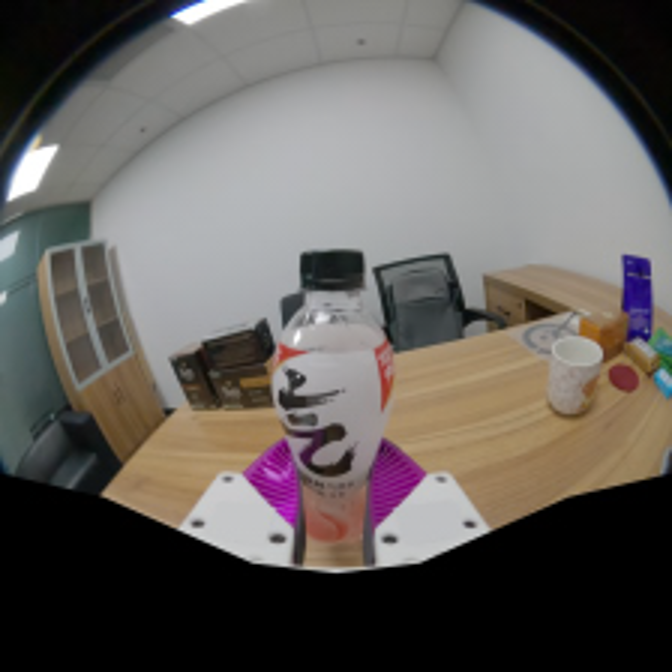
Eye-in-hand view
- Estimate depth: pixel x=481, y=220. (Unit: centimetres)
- I'd say 141.0cm.
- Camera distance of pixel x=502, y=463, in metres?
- 0.232m.
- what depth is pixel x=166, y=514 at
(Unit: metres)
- The camera is 0.246m from pixel x=166, y=514.
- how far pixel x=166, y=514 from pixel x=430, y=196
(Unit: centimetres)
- Approximately 183.0cm.
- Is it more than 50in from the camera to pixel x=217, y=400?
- no
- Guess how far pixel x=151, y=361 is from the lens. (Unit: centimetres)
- Its depth is about 198.0cm.
